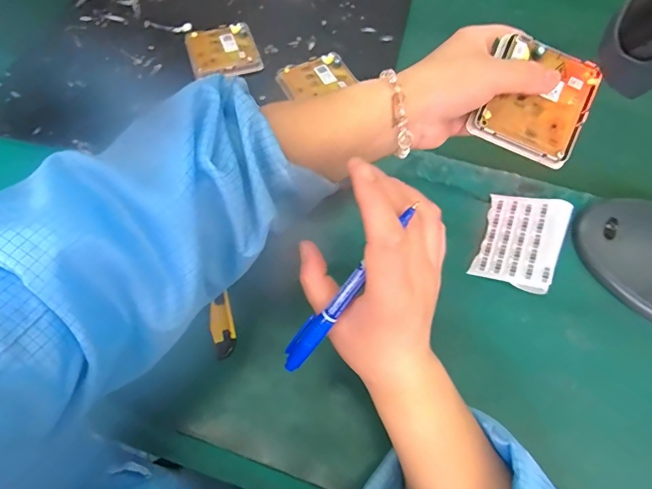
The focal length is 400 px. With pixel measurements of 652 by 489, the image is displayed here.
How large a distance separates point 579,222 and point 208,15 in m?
0.499

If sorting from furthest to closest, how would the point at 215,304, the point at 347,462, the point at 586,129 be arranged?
the point at 586,129
the point at 215,304
the point at 347,462

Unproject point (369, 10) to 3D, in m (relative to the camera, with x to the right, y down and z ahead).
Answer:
(0.057, -0.306, 0.530)

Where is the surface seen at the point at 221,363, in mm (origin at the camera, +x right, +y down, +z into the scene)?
(-88, 100, 340)

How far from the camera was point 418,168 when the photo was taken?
0.420 metres

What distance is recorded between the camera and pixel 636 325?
36.0 centimetres

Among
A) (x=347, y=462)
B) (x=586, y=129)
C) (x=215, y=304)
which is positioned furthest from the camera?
(x=586, y=129)

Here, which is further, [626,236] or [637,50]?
[626,236]

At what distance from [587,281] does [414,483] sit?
0.254 metres

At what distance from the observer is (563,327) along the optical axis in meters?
0.355

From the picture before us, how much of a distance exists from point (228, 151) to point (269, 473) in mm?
246

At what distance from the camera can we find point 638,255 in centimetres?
37.4

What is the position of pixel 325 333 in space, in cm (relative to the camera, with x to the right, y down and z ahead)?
(-0.1, 5.6, 25.2)

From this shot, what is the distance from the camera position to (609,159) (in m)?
0.484

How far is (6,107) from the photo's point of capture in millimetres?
451

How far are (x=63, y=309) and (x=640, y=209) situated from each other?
479 mm

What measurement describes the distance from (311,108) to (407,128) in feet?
0.223

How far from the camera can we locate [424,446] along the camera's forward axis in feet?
0.847

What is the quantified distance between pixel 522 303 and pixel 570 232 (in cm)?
9.6

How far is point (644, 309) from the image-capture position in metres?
0.360

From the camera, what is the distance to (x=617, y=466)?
32.3 cm

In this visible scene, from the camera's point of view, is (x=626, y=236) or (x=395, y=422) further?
(x=626, y=236)

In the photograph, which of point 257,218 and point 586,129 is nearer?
point 257,218
